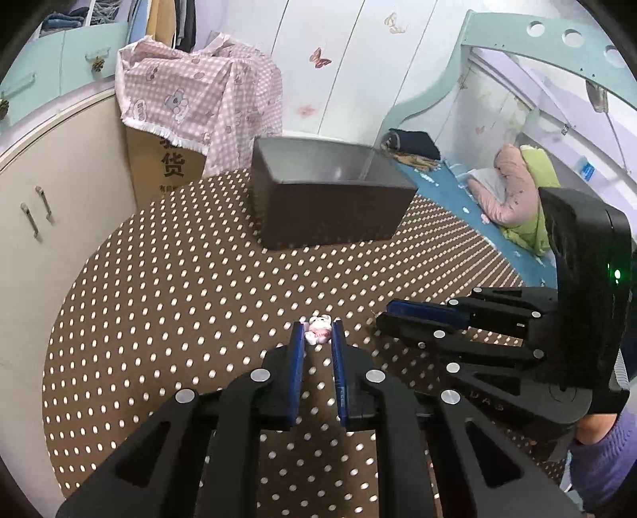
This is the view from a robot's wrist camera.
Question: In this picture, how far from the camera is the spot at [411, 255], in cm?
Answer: 25.4 cm

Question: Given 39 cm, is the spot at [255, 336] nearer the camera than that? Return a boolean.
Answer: True

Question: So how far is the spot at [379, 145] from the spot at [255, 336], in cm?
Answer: 156.5 cm

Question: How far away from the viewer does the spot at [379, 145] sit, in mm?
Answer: 1414 mm

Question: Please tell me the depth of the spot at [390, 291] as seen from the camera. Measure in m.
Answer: 0.211 m

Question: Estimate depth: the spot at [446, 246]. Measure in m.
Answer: 0.287 m

